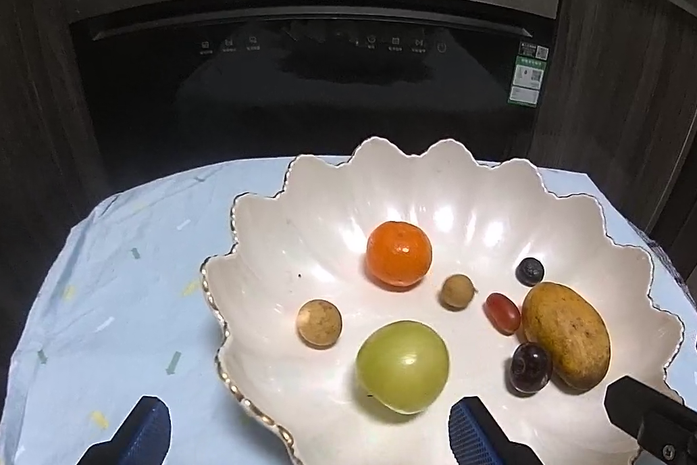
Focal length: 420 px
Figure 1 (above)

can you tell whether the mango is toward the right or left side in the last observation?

right

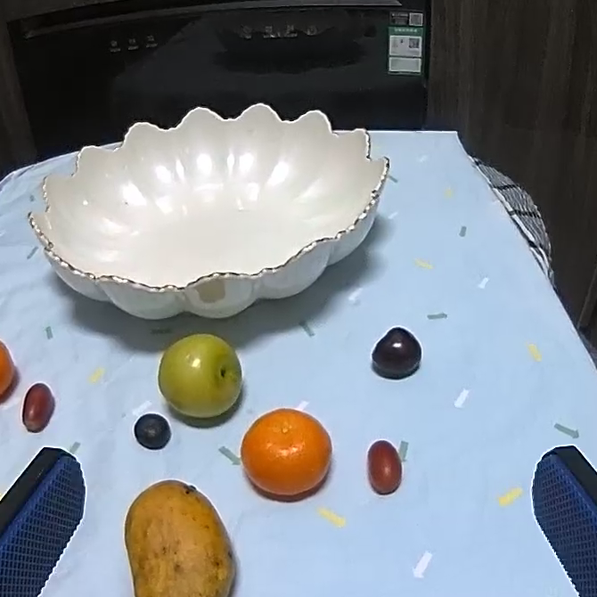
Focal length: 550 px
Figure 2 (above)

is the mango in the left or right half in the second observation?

left

